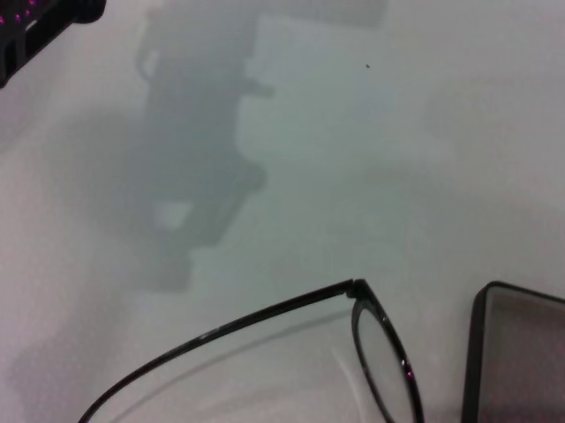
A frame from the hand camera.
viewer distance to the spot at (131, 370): 9.8 inches
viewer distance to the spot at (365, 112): 13.0 inches
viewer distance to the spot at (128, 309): 10.3 inches
